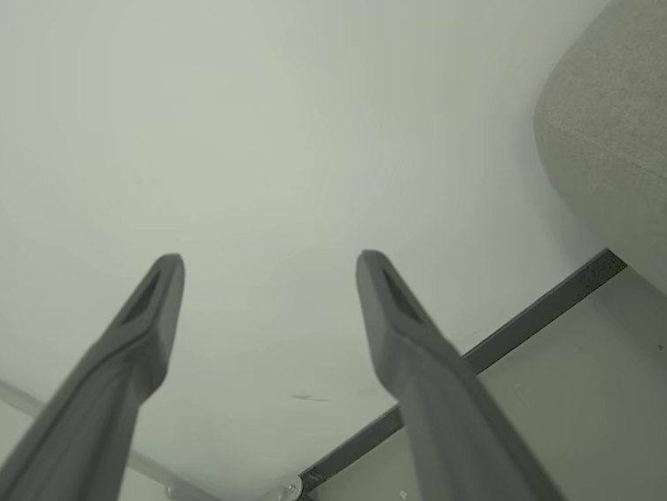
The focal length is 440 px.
<question>Estimate how far point (490, 197) lies from point (442, 396) in the physical scene. I need it in centimetres. Number only.</question>
<answer>56.9</answer>
<question>camera to point (333, 392) distance pls
I need it in centimetres. Number only.</question>
<answer>77.0</answer>
<question>Where along the depth axis is point (180, 39), counting from the camera? I need it in centimetres. Number only.</question>
<answer>46.7</answer>
<question>Let me know the depth of point (329, 463). I need it in centimetres. Number only.</question>
<answer>85.6</answer>
<question>Please compute the straight-line distance between point (335, 319) and point (180, 39). I need it in centimetres. Number only.</question>
<answer>44.5</answer>
